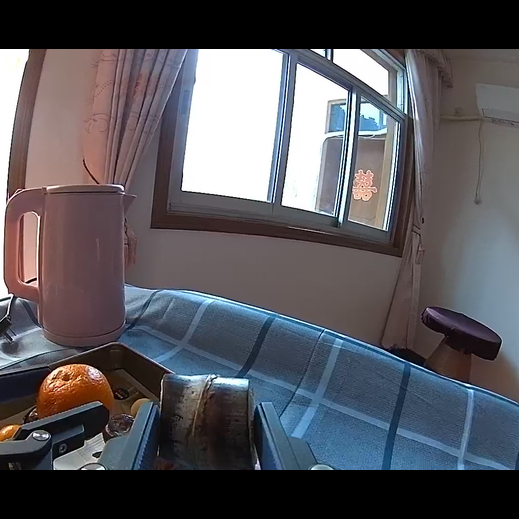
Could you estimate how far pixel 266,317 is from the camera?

455 millimeters.

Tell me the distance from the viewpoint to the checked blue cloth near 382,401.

Its depth is about 344 millimeters.

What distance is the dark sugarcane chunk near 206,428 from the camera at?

About 94 millimeters from the camera.

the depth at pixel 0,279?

It's about 890 millimeters away.

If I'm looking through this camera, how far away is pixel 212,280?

That's 1361 millimeters.

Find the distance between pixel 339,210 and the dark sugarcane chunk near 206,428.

Roughly 1878 millimeters.

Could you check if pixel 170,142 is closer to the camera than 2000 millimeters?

yes

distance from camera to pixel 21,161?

Approximately 830 millimeters.

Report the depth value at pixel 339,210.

Somewhere near 1868 millimeters.

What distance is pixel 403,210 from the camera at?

Roughly 2164 millimeters.

